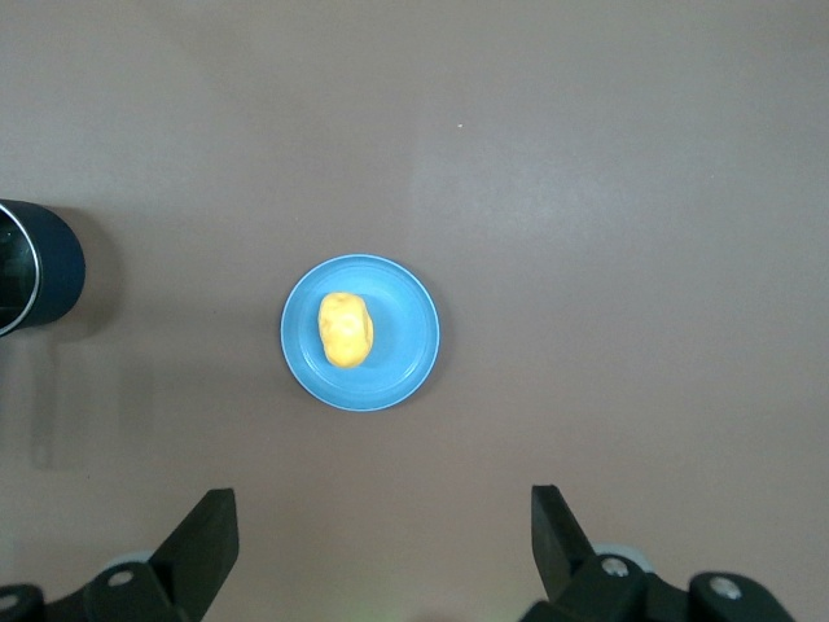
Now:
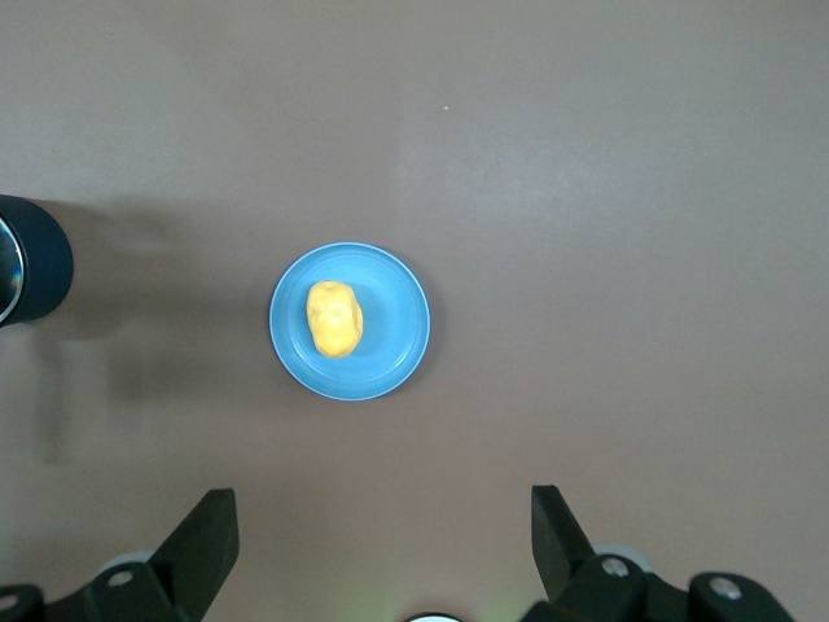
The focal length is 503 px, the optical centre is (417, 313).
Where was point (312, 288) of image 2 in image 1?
[324, 299]
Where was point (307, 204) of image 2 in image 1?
[321, 216]
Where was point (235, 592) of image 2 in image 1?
[236, 603]
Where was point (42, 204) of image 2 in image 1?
[57, 210]
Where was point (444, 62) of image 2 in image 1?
[459, 82]
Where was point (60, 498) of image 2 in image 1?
[63, 504]
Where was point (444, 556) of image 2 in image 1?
[448, 569]
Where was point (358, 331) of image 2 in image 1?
[368, 342]
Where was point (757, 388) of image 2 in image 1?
[760, 406]
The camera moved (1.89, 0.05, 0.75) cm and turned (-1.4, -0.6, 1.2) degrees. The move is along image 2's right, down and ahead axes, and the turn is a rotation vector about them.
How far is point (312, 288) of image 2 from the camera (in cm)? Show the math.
In image 1: (324, 299)
Lens distortion: small
Corrected for the turn = (324, 299) rotated by (1.4, 0.6, -1.2) degrees = (329, 289)
Parallax in x = 329 - 312 = 17 px
Pixels from centre = 329 - 417 = -88 px
Depth = (focal length * move right - pixels from centre * move ahead) / parallax = (503 * 1.89 - (-88) * 0.75) / 17 = (950.67 - (-66)) / 17 = 1016.67 / 17 = 59.8 cm
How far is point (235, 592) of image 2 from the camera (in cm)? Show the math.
In image 1: (236, 603)
Lens distortion: small
Corrected for the turn = (236, 603) rotated by (1.4, 0.6, -1.2) degrees = (250, 589)
Parallax in x = 250 - 235 = 15 px
Pixels from centre = 250 - 417 = -167 px
Depth = (focal length * move right - pixels from centre * move ahead) / parallax = (503 * 1.89 - (-167) * 0.75) / 15 = (950.67 - (-125.25)) / 15 = 1075.92 / 15 = 71.7 cm
